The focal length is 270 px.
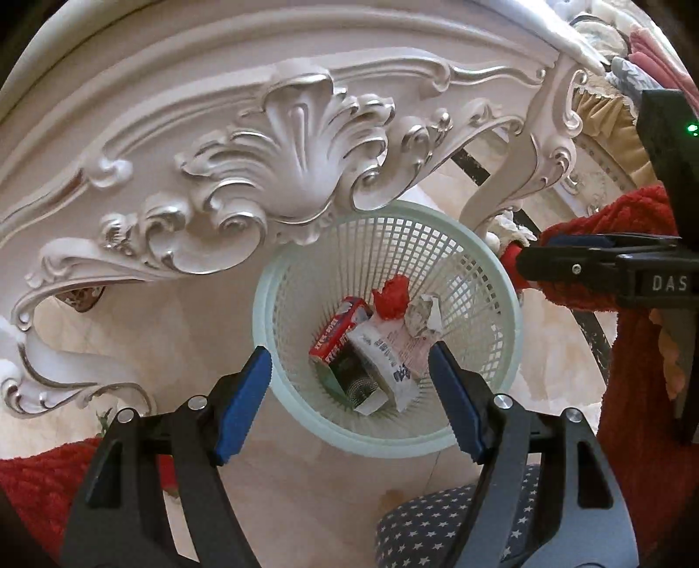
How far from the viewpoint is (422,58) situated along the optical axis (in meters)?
0.107

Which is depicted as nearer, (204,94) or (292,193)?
(204,94)

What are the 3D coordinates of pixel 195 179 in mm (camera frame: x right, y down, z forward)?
(-77, -52, 111)

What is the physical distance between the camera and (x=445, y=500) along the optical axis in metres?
0.210

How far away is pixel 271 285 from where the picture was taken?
0.232m

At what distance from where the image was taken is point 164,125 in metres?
0.079

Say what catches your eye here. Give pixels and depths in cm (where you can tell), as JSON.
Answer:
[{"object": "dark star-patterned fabric", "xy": [437, 524]}, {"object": "pale green mesh wastebasket", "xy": [385, 445]}, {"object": "red fuzzy scrap", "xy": [393, 297], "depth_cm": 35.5}, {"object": "ornate white table apron", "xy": [284, 153], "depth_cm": 12.3}, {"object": "white printed packet", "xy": [385, 358], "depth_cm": 31.5}, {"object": "red box", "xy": [336, 331], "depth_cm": 36.2}]

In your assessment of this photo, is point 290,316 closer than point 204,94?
No

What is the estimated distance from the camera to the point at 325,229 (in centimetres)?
20.0

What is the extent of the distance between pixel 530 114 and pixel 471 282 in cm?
22.8

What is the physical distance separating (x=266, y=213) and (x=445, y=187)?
60.1cm

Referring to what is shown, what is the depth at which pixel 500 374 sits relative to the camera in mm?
206

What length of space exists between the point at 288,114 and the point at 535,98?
297 millimetres

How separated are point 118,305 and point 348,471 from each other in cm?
56.4

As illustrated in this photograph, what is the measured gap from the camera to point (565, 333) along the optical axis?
1.536 ft

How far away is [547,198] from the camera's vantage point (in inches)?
26.05

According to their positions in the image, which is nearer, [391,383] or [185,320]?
[391,383]

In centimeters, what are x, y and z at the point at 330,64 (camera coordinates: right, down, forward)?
(-0.9, -9.8, 9.0)
